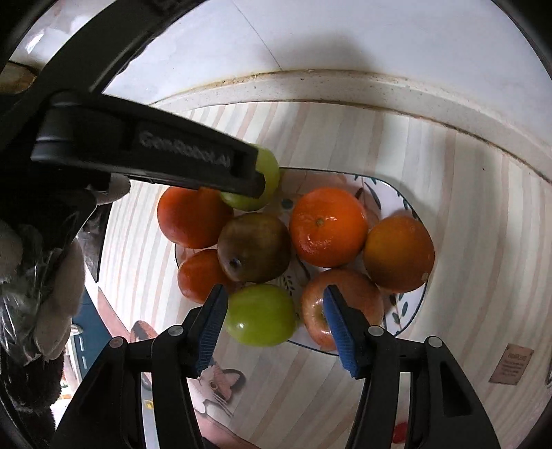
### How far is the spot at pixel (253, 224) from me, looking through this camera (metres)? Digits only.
0.167

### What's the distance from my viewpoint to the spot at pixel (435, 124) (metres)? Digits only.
0.162

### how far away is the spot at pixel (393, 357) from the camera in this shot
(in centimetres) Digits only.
5.6

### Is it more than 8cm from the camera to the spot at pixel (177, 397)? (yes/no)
No

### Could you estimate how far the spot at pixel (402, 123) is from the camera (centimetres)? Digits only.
17.9

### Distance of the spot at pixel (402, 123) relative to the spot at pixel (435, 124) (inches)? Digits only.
1.6

